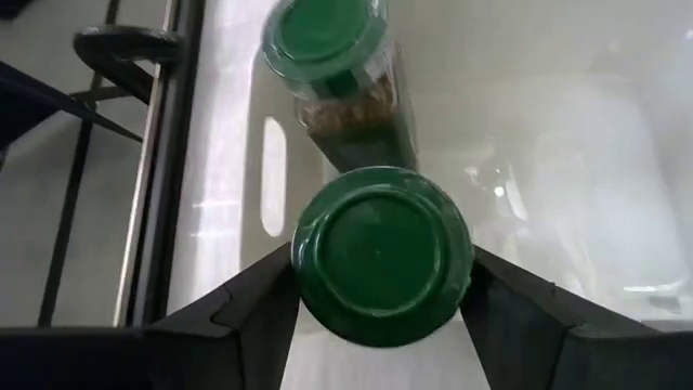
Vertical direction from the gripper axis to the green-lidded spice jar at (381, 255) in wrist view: Up
